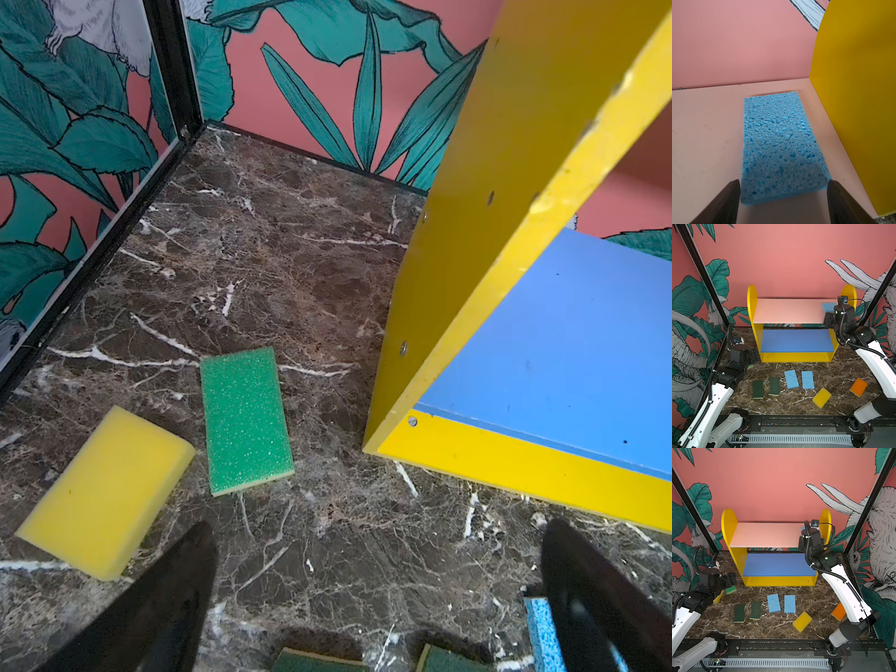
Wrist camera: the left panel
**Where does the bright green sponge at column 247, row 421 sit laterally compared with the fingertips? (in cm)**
left: 11.2 centimetres

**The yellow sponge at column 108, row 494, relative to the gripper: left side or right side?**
left

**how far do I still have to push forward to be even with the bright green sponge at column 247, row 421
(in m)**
about 0.207 metres

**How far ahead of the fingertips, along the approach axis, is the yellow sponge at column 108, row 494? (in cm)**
about 14.1 centimetres

